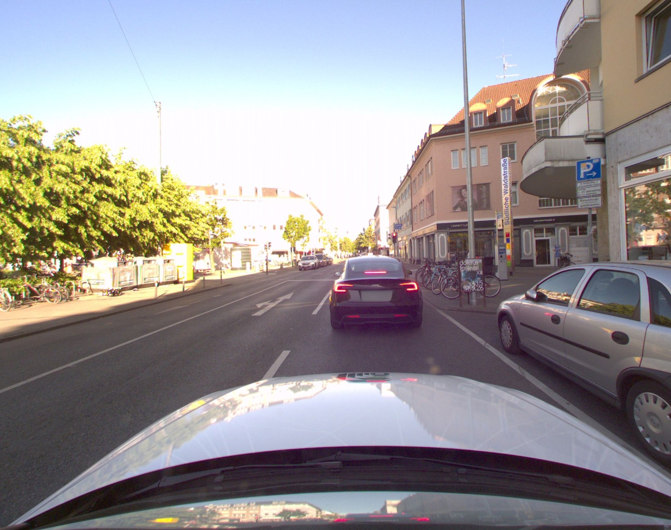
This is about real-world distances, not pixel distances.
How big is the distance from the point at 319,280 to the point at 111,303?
9.48 metres

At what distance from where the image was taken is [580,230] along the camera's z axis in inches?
879

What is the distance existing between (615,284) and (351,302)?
12.9ft

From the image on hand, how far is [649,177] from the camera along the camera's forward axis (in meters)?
6.70

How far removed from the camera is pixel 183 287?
17.9 meters

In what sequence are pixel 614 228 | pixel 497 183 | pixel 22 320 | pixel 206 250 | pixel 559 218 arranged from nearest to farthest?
1. pixel 614 228
2. pixel 22 320
3. pixel 559 218
4. pixel 497 183
5. pixel 206 250

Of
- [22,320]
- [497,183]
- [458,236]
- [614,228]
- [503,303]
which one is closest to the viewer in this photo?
[503,303]

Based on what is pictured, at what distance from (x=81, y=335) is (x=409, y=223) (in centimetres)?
3782

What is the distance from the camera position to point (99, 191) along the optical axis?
15.1 meters

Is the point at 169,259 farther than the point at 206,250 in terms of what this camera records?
No

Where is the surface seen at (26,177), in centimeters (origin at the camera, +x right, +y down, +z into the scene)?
(-1124, -319, 1252)

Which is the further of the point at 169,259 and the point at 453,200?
the point at 453,200

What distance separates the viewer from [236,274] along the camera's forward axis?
30526 mm

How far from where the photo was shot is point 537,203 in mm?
23312

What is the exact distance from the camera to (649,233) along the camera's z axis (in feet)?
24.9

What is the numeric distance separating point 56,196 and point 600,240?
2032cm

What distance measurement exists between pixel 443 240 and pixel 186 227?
19.4m

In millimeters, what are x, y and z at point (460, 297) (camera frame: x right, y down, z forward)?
(3943, 1012, 9846)

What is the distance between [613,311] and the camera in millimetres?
2642

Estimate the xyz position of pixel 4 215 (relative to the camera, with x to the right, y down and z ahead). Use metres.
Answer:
(-11.16, -1.70, 11.70)

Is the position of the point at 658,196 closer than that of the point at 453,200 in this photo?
Yes

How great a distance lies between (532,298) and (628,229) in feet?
20.6

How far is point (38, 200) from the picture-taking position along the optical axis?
12345 millimetres
